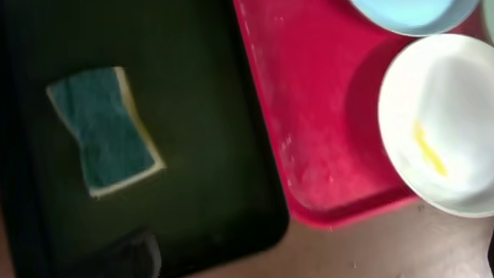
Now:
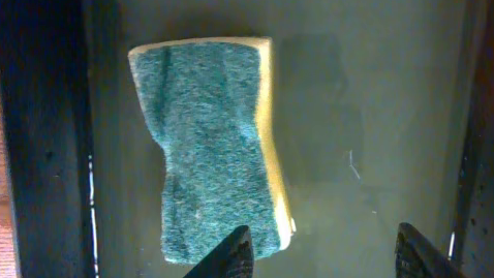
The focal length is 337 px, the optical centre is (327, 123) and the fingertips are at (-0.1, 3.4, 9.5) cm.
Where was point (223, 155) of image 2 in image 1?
[109, 124]
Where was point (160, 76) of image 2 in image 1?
[66, 92]
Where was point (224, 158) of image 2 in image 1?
[111, 125]
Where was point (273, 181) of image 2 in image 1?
[142, 134]
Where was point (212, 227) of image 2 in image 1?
[110, 159]
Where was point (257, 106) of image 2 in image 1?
[121, 96]
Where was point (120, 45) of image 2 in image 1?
[35, 88]
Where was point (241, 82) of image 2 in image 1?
[110, 86]
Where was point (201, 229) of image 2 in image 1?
[105, 164]
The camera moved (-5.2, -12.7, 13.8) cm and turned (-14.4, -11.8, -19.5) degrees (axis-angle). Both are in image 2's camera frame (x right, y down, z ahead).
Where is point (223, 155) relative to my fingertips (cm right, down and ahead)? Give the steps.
In image 1: (109, 124)
Lens distortion: small
With the camera's turn undone = (109, 124) rotated by (14.4, 11.8, 19.5) degrees = (212, -16)
Disparity in y = -16 - 155 = -171 px
Pixels from centre = -16 - 123 = -139 px
Depth = (focal length * move down - pixels from centre * move ahead) / disparity = (337 * (-12.7) - (-139) * 13.8) / (-171) = (-4279.9 - (-1918.2)) / (-171) = -2361.7 / (-171) = 13.8 cm
Right of the camera = (x - centre x) * depth / focal length = (223 - 327) * 13.8 / 337 = -4.3 cm
Down from the camera = (y - centre y) * depth / focal length = (155 - 123) * 13.8 / 337 = 1.3 cm
From the fingertips = (right, down, depth) - fingertips = (-4.3, 1.3, 13.8) - (-0.1, 3.4, 9.5) = (-4.2, -2.1, 4.3) cm
Is that point where the fingertips would close? no
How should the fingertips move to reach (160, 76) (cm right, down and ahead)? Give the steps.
In image 1: (66, 92)
Lens distortion: small
With the camera's turn undone = (66, 92) rotated by (14.4, 11.8, 19.5) degrees = (183, -59)
Disparity in y = -59 - 76 = -135 px
Pixels from centre = -59 - 123 = -182 px
Depth = (focal length * move down - pixels from centre * move ahead) / disparity = (337 * (-12.7) - (-182) * 13.8) / (-135) = (-4279.9 - (-2511.6)) / (-135) = -1768.3 / (-135) = 13.1 cm
Right of the camera = (x - centre x) * depth / focal length = (160 - 327) * 13.1 / 337 = -6.5 cm
Down from the camera = (y - centre y) * depth / focal length = (76 - 123) * 13.1 / 337 = -1.8 cm
From the fingertips = (right, down, depth) - fingertips = (-6.5, -1.8, 13.1) - (-0.1, 3.4, 9.5) = (-6.4, -5.2, 3.6) cm
Is that point where the fingertips would close? no
